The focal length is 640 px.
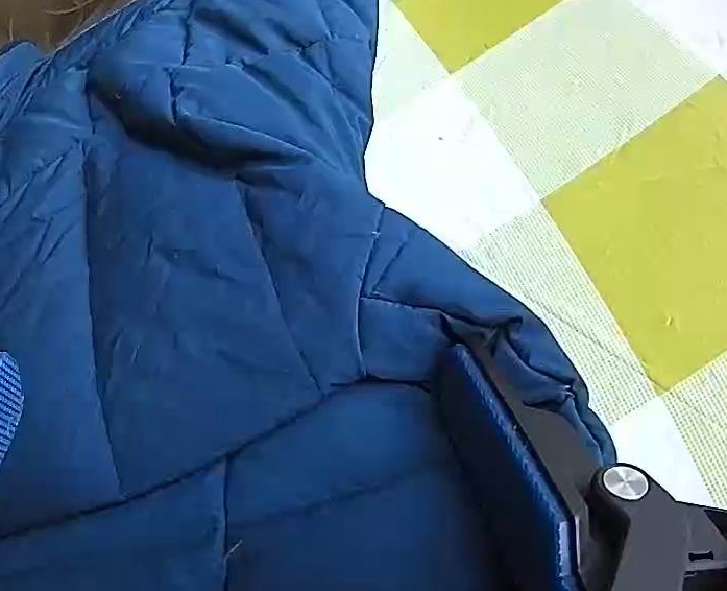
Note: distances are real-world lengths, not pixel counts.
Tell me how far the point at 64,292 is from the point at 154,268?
0.037 metres

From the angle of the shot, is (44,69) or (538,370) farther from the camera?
(44,69)

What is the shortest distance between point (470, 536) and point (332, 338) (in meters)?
0.046

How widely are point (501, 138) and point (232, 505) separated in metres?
0.113

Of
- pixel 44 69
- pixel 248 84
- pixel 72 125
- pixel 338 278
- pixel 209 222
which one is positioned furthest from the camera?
pixel 44 69

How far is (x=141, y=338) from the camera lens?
148mm

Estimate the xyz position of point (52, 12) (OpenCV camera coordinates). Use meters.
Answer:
(-0.514, -0.471, 0.913)

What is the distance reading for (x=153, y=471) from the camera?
13.1cm

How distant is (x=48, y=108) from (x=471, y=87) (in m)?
0.162

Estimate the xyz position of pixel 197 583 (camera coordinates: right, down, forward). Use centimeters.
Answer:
(-2.9, 5.7, 11.5)

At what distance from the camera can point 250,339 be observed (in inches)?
5.19

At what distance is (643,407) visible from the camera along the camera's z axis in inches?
4.64

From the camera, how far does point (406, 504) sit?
4.18 inches

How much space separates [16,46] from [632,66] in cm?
34.8

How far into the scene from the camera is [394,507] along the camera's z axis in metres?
0.106

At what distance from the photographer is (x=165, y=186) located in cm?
16.3

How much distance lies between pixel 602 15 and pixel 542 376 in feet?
0.378

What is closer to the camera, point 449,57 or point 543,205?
point 543,205

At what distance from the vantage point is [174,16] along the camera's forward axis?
213 millimetres

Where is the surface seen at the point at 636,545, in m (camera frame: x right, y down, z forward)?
(0.035, 0.032, 0.071)

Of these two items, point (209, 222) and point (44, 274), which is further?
point (44, 274)

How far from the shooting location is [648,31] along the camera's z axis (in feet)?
0.507

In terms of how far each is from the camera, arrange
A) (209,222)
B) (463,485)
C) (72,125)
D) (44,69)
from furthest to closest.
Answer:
(44,69)
(72,125)
(209,222)
(463,485)
